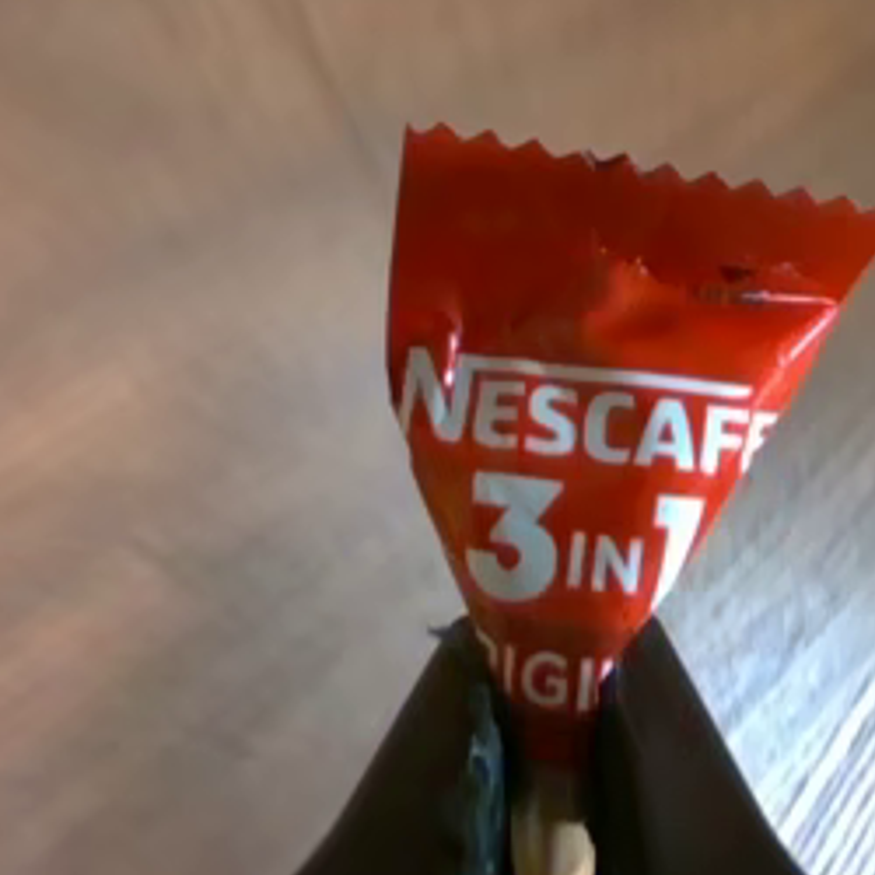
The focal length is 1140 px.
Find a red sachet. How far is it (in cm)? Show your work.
Pixel: (617, 292)
Endpoints: (540, 762), (654, 168)
Apparent span = sqrt((654 - 540)**2 + (762 - 168)**2) = 605 px
Real span ~ 4.6 cm
Distance from the camera = focal length * real span / apparent span = 1140 * 4.6 / 605 = 8.7 cm
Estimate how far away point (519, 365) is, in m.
0.09
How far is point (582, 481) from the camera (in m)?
0.09
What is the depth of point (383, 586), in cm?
20.0
